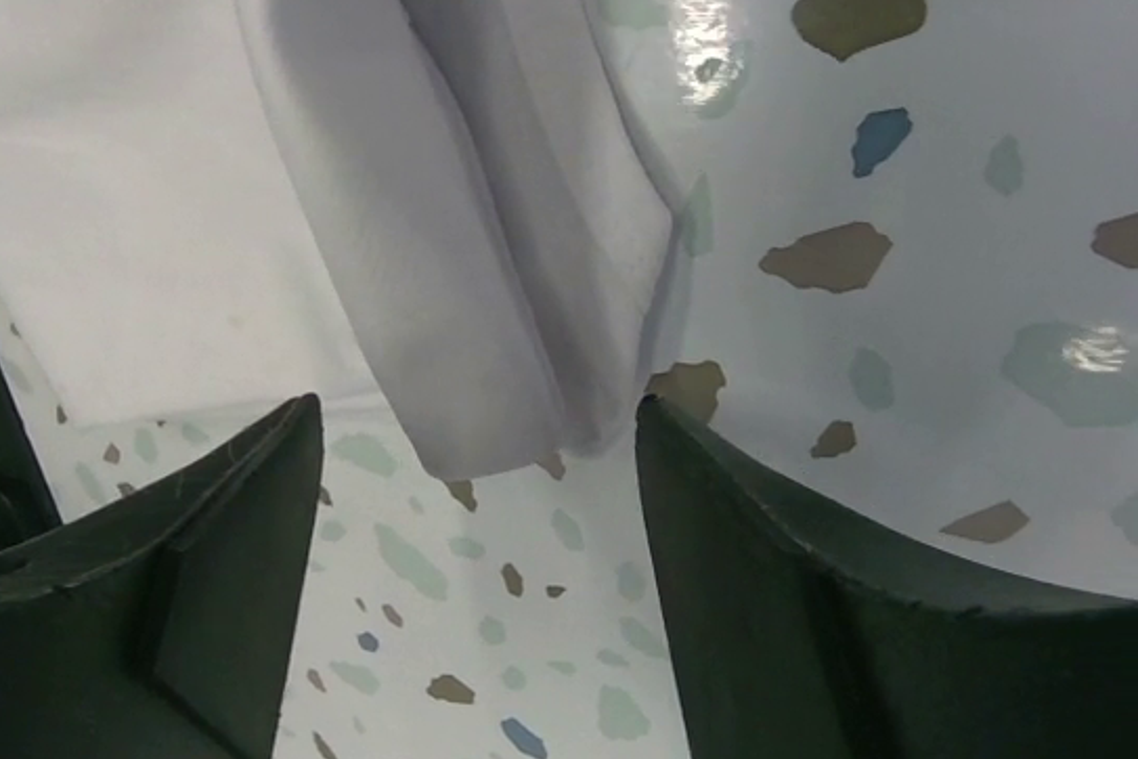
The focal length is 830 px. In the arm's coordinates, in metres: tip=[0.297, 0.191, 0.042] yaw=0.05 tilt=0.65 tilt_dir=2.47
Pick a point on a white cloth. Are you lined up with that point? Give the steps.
White cloth: pixel (154, 70)
Spot straight below the gripper: (476, 418)
Offset right in the image ≈ -0.078 m
Offset up in the image ≈ 0.053 m
Image right, in the arm's axes = (cos(yaw), sin(yaw)) = (cos(0.05), sin(0.05)) = (0.999, 0.050)
Image up, in the arm's axes = (-sin(yaw), cos(yaw)) = (-0.050, 0.999)
Move = offset right × image right + offset up × image up = -0.078 × (0.999, 0.050) + 0.053 × (-0.050, 0.999) = (-0.081, 0.049) m
Goal = tip + move = (0.297, 0.191) + (-0.081, 0.049) = (0.216, 0.240) m
Distance to move = √((-0.081)² + 0.049²) = 0.095 m
Lined up (within 0.02 m)? 0.095 ≥ 0.02, so no
